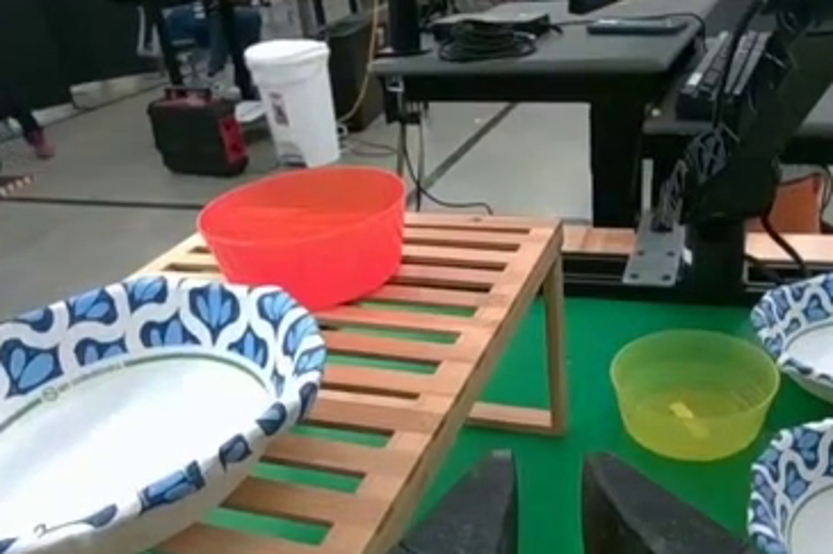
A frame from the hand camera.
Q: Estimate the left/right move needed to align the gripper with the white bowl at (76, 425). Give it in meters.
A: Left by 0.181 m
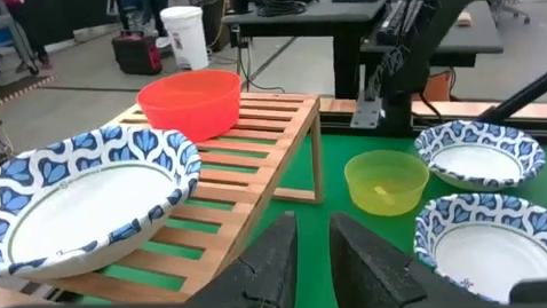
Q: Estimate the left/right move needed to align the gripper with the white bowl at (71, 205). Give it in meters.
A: Left by 0.183 m
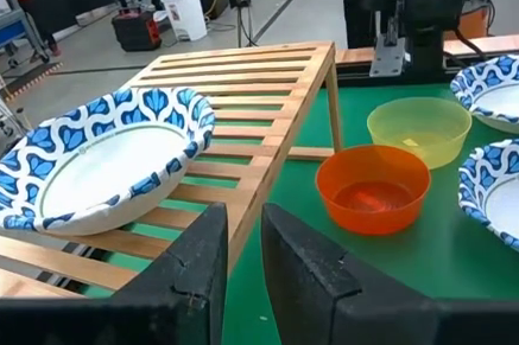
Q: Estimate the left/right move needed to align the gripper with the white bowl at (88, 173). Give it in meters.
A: Left by 0.112 m
